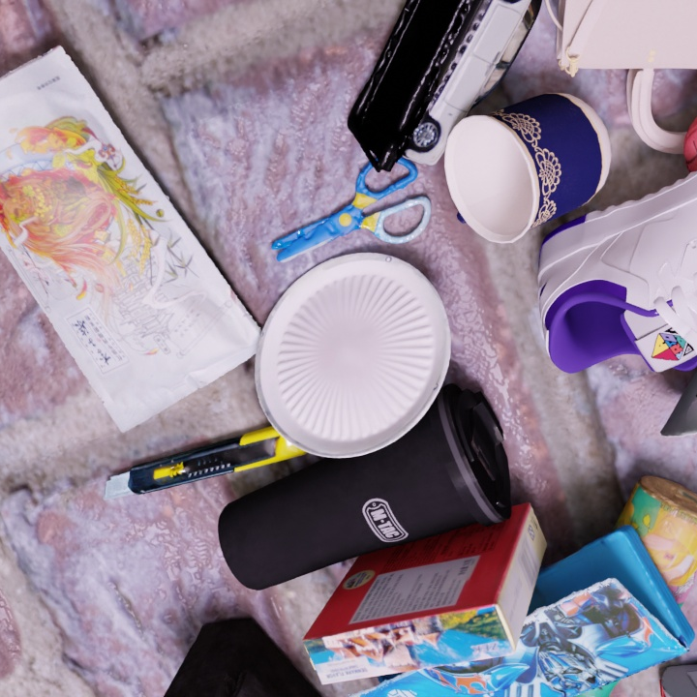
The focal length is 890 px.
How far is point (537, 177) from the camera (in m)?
0.569
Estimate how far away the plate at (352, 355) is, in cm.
65.0
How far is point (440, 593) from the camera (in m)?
0.615
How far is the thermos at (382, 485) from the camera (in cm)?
66.9
